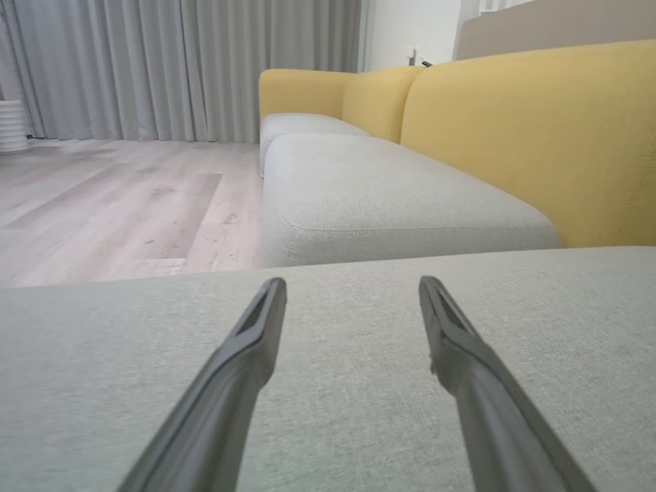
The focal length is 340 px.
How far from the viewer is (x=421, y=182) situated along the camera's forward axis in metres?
0.74

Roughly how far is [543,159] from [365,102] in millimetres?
1453

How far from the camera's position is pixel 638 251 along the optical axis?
0.44 metres

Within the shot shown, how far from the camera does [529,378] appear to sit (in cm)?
18.4

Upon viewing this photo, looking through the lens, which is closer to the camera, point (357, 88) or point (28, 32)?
point (357, 88)

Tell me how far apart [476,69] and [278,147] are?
2.240ft

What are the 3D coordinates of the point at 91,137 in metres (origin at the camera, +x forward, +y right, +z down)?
(3.192, -2.162, -0.993)

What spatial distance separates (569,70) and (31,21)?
3.88 m

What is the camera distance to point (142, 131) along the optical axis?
3.25 meters

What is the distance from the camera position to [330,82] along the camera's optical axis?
258.9cm

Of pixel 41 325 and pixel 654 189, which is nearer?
pixel 41 325

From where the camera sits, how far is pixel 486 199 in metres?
0.69

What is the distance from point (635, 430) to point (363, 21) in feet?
12.01

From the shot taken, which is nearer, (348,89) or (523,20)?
(523,20)

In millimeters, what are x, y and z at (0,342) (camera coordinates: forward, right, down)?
(215, -209, 61)

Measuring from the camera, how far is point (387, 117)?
1.63 metres

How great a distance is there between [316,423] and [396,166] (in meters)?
0.81

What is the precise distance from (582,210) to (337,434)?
706mm

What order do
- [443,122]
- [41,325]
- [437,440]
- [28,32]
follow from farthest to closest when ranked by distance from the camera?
[28,32] > [443,122] > [41,325] > [437,440]

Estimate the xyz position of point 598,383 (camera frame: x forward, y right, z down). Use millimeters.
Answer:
(181, 160, 81)

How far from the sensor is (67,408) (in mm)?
167

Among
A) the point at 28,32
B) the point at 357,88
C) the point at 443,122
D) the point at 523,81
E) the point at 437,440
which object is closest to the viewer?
the point at 437,440

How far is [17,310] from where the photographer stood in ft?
0.81
